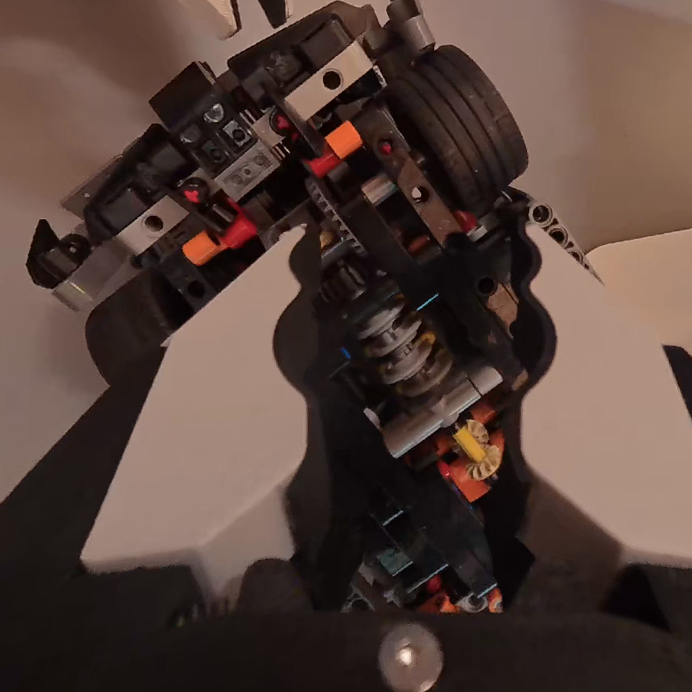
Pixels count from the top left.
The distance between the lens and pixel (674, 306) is 25.5 centimeters.
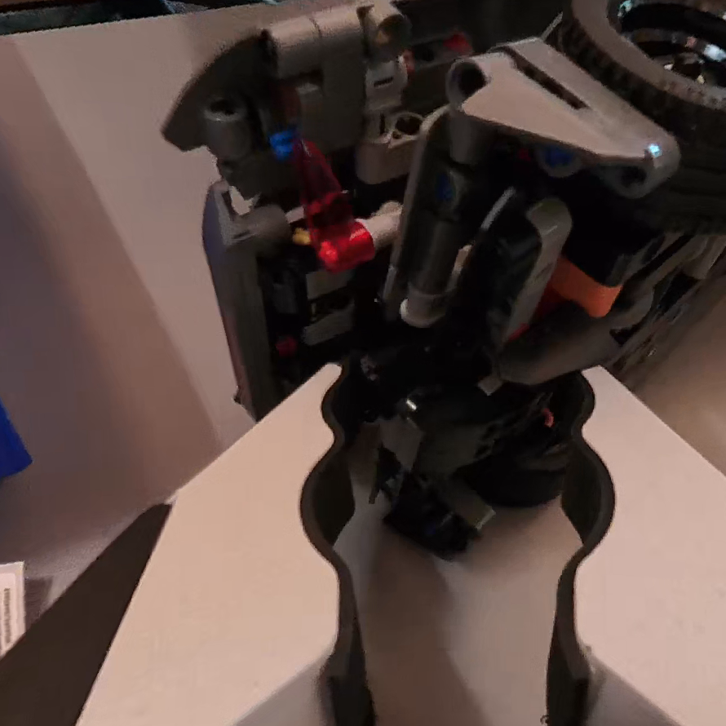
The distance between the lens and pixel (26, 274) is 22.9 centimeters.
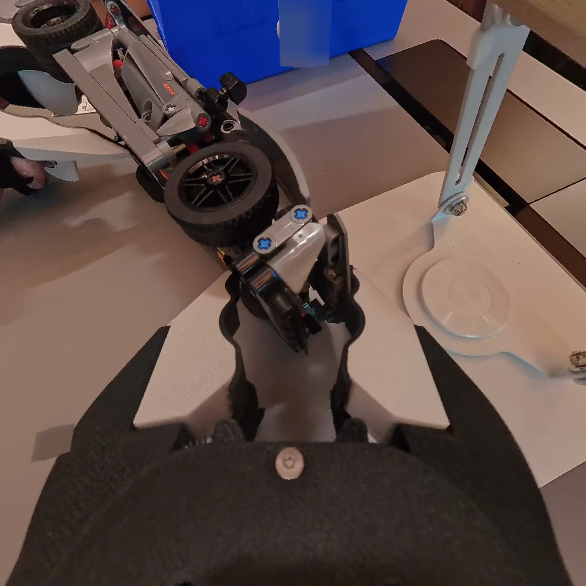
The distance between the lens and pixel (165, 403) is 6.4 centimeters.
